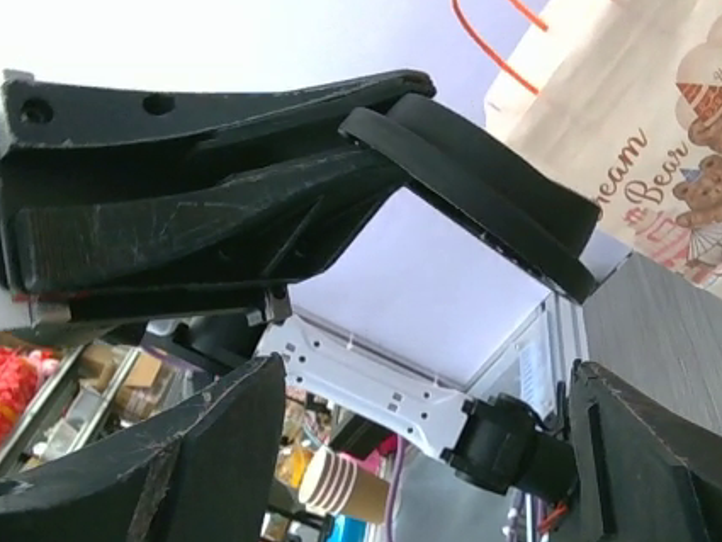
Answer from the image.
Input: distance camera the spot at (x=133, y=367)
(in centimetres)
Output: Roughly 387.3 cm.
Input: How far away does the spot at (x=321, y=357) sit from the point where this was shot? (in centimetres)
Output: The camera is 59.5 cm from the spot at (x=321, y=357).
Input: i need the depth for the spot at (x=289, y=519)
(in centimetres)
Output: Roughly 269.3 cm.
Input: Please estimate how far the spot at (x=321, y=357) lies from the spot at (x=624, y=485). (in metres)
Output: Just about 0.503 m.
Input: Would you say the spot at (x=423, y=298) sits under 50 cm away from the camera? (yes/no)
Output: No
